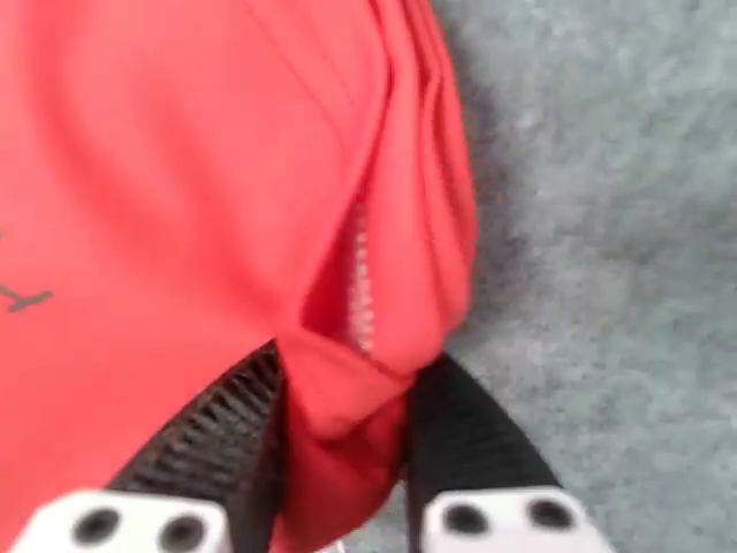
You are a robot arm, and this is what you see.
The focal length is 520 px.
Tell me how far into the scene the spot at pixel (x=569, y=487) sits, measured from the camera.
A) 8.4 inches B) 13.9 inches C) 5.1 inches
C
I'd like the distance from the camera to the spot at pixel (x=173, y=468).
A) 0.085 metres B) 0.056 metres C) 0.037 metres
A
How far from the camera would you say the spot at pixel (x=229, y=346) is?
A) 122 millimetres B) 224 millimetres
A
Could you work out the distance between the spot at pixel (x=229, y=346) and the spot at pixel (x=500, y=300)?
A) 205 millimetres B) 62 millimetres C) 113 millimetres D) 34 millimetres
B
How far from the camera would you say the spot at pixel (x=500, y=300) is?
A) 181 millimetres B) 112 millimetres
B
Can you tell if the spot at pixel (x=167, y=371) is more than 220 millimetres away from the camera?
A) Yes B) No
B
